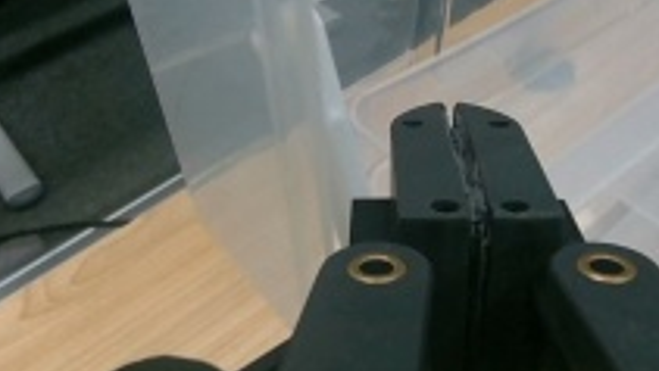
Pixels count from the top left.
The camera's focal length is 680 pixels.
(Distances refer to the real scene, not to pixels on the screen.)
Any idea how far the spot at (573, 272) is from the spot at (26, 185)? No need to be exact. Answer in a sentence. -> A straight line from the spot at (573, 272) to the spot at (26, 185) would be 1.42 m long.
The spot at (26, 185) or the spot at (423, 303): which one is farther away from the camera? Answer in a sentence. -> Between the spot at (26, 185) and the spot at (423, 303), the one lying at greater depth is the spot at (26, 185).
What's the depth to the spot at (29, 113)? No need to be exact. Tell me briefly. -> The spot at (29, 113) is at a depth of 1.56 m.
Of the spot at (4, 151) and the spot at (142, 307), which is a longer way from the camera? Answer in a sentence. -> Given the spot at (4, 151) and the spot at (142, 307), the farther one from the lens is the spot at (4, 151).
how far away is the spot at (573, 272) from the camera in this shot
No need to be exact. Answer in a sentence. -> The estimated depth of the spot at (573, 272) from the camera is 0.07 m.
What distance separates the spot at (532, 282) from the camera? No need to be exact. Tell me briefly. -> The depth of the spot at (532, 282) is 0.09 m.
